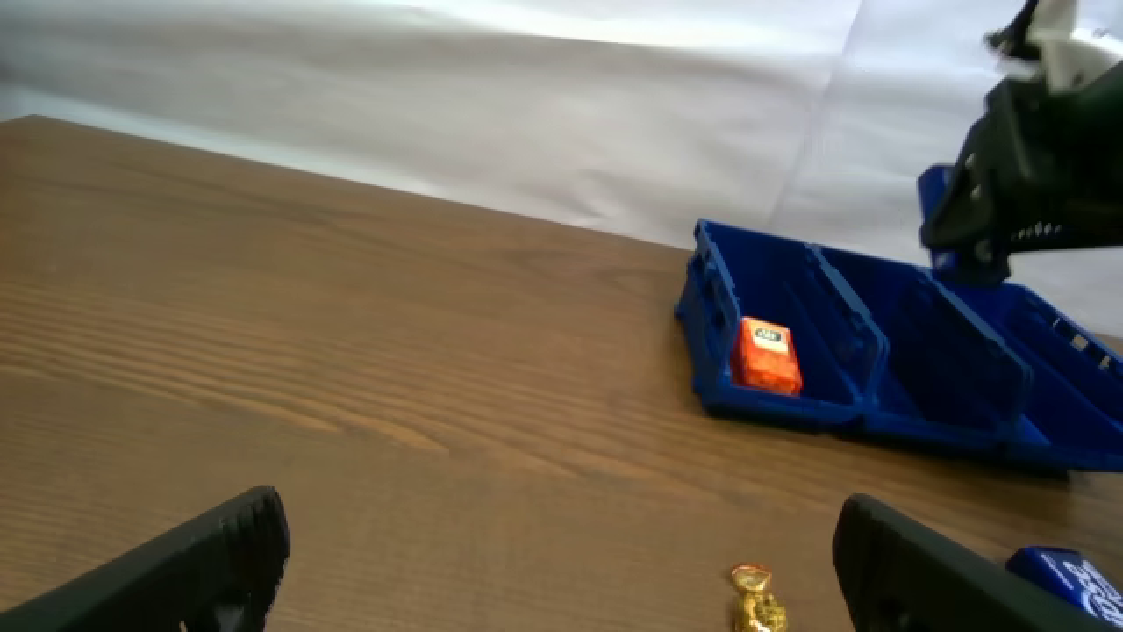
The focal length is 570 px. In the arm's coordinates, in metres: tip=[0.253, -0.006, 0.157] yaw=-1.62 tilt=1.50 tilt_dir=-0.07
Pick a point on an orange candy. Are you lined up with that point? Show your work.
Orange candy: pixel (765, 366)
Where the gripper would land if lowered straight down: below the picture
Offset right in the picture ≈ 0.153 m
Offset up in the picture ≈ 0.251 m
Picture right, in the arm's axes = (cos(yaw), sin(yaw)) = (cos(-1.62), sin(-1.62)) = (-0.049, -0.999)
Picture up, in the arm's axes = (-sin(yaw), cos(yaw)) = (0.999, -0.049)
Move = offset right × picture right + offset up × picture up = 0.153 × (-0.049, -0.999) + 0.251 × (0.999, -0.049) = (0.243, -0.165) m
Target = tip + move = (0.253, -0.006) + (0.243, -0.165) = (0.496, -0.171) m
Distance to move = √(0.243² + (-0.165)²) = 0.294 m
Lined up (within 0.02 m)? 0.294 ≥ 0.02, so no
